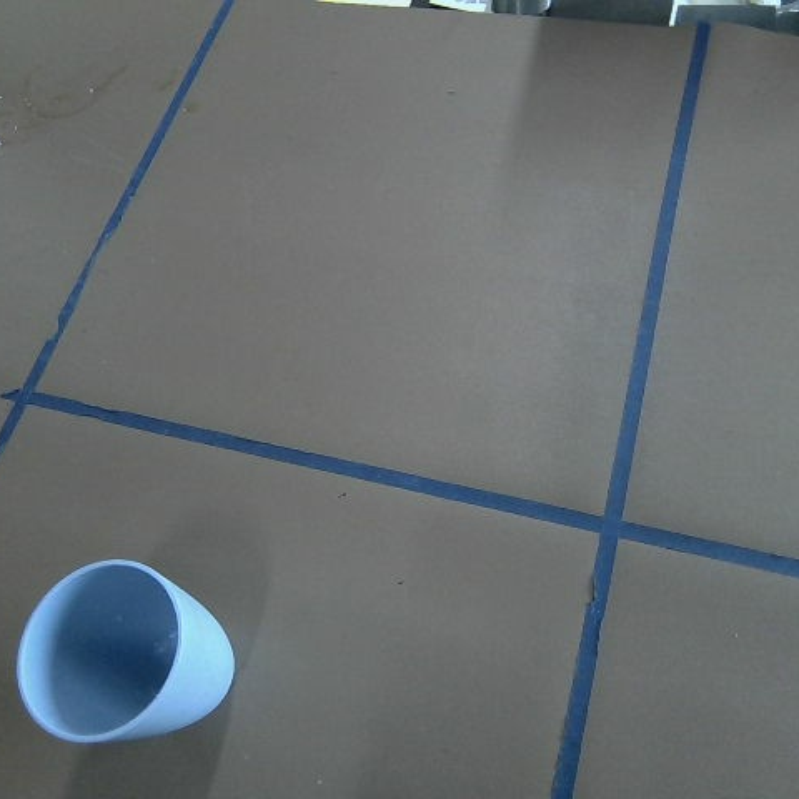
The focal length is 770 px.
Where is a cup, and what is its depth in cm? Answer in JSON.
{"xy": [125, 658], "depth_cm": 43.1}
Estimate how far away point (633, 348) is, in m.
0.48
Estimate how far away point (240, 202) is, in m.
0.58
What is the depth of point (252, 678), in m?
0.43
